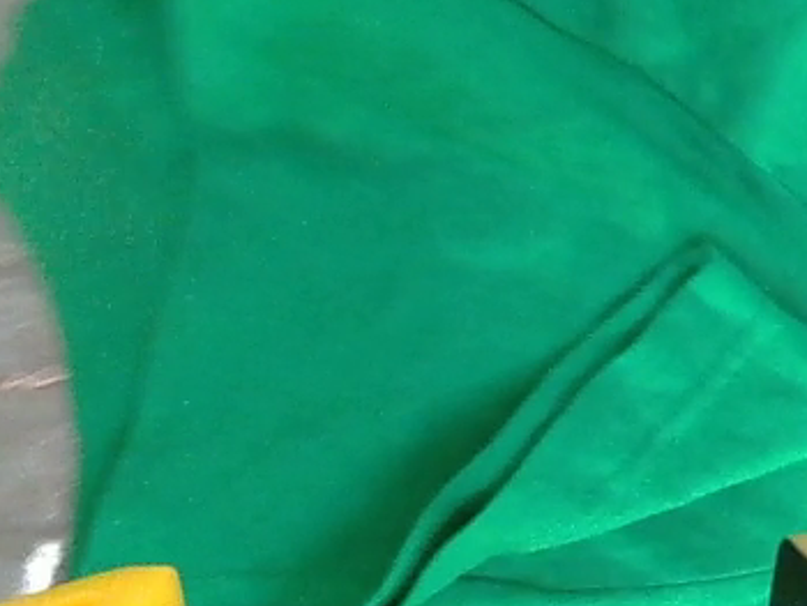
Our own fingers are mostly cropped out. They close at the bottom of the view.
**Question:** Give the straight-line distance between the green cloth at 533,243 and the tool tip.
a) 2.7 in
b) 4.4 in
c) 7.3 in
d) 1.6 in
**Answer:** b

